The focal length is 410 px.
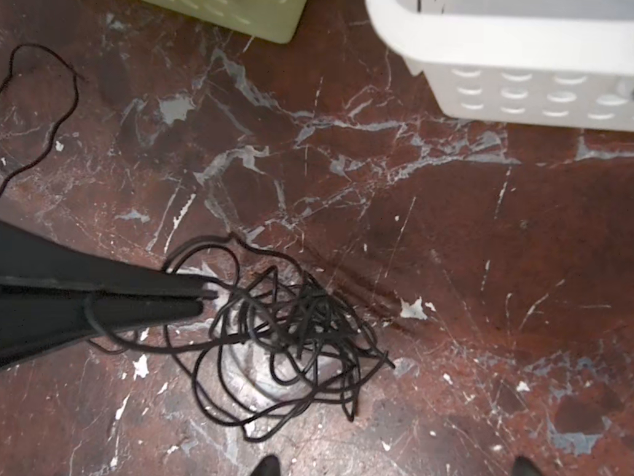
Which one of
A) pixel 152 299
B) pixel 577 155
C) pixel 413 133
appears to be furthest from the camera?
pixel 413 133

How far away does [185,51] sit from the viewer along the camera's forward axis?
0.766ft

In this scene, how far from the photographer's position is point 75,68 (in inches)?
10.40

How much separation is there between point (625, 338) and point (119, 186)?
250mm

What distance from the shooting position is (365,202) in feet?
0.610

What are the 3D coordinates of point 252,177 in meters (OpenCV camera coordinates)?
(-0.029, -0.028, 0.211)

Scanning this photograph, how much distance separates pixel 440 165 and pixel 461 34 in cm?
8.6

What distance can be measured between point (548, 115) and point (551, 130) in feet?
0.060

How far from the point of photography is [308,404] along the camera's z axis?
190 millimetres

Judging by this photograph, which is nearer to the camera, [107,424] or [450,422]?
[450,422]

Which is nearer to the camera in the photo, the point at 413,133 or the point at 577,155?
the point at 577,155

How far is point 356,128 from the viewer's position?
7.48 inches

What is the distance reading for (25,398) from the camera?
10.19 inches

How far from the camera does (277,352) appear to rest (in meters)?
0.197

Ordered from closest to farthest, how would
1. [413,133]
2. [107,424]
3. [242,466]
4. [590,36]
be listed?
[590,36], [413,133], [242,466], [107,424]

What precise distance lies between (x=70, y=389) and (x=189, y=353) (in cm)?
7.6

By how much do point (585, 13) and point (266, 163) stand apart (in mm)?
151

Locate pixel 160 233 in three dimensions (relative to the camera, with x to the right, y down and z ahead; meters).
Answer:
(-0.077, -0.002, 0.231)

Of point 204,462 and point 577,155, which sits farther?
point 204,462

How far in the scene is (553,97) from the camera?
0.123m

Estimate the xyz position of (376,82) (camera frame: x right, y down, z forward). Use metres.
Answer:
(0.028, -0.067, 0.188)

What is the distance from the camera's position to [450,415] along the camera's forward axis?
164mm

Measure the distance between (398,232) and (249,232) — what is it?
0.241 ft
